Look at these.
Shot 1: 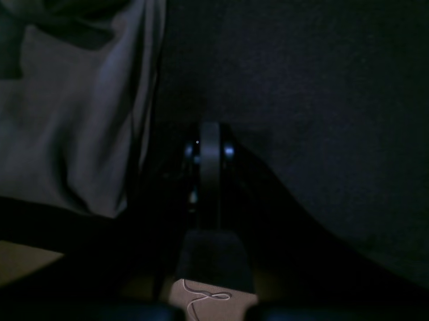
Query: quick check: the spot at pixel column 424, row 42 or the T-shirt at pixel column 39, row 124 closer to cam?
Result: the spot at pixel column 424, row 42
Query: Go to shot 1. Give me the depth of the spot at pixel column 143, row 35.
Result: 13.4 centimeters
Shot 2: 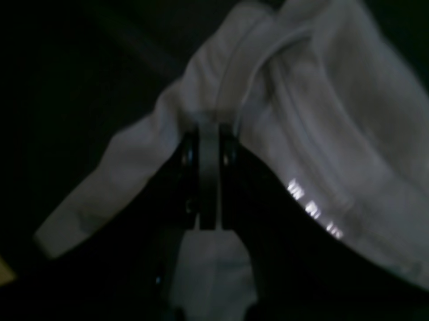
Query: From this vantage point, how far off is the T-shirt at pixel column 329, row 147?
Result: 13.9 centimeters
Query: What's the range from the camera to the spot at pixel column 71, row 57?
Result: 18.5 centimeters
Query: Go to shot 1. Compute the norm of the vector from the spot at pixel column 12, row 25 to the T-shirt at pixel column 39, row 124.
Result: 5.9 centimeters
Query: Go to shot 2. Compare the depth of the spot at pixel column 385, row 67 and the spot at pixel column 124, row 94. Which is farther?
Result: the spot at pixel column 124, row 94
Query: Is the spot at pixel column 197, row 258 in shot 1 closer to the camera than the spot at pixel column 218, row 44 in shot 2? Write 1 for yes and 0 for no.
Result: 0
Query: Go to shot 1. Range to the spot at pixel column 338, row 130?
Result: 13.8 centimeters
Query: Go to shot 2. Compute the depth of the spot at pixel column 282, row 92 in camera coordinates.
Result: 13.8 centimeters
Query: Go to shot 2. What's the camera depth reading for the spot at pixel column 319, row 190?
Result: 14.0 centimeters
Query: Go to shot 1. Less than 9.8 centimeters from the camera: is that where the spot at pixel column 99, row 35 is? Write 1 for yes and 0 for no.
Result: 0
